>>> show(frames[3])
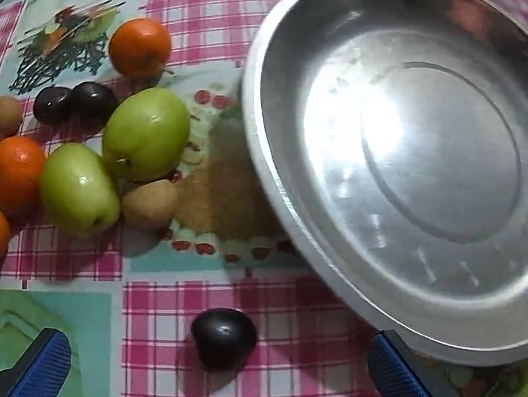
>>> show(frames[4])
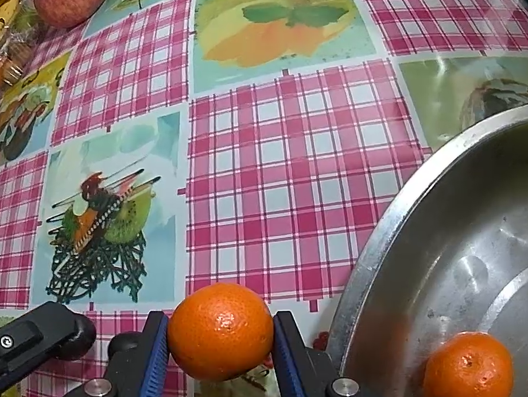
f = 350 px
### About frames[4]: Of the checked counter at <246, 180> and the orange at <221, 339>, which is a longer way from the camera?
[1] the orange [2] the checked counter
[2] the checked counter

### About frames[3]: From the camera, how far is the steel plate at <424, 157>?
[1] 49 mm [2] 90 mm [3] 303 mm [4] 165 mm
[4] 165 mm

